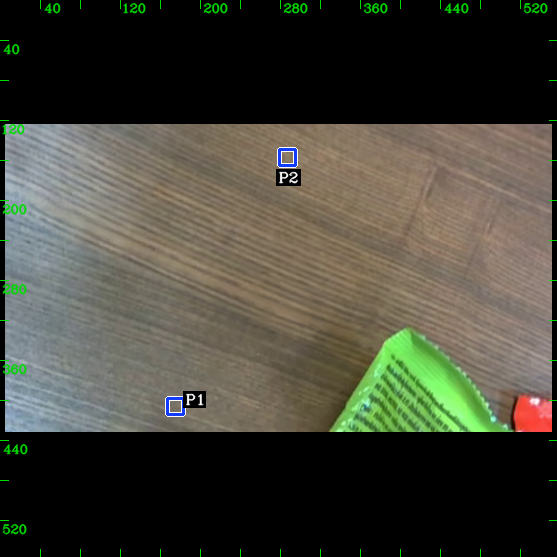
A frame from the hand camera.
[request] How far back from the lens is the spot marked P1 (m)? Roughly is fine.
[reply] 0.18 metres
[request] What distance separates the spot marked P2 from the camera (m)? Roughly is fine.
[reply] 0.20 metres
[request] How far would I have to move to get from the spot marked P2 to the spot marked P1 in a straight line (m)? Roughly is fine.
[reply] 0.12 metres
